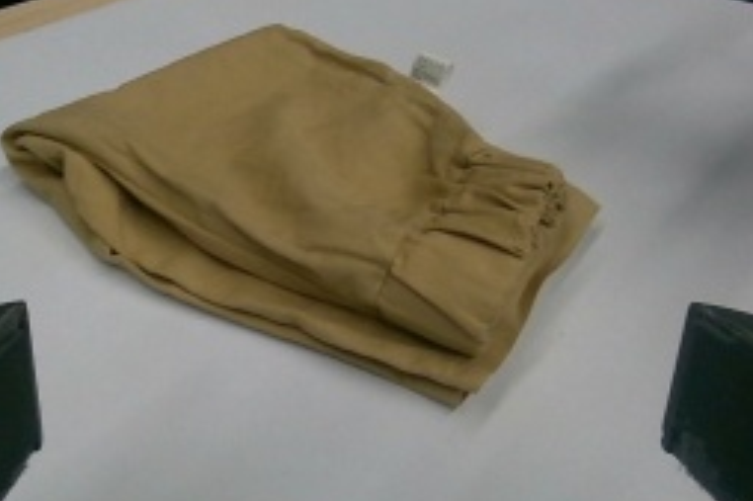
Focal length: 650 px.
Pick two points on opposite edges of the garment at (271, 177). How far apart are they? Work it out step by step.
Physical span ≈ 21.7 cm
Edge pixels: (79, 101), (542, 286)
Span in pixels = √((542 - 79)² + (286 - 101)²) = 499 px
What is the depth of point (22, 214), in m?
0.28
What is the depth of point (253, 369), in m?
0.22
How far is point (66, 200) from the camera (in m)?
0.27
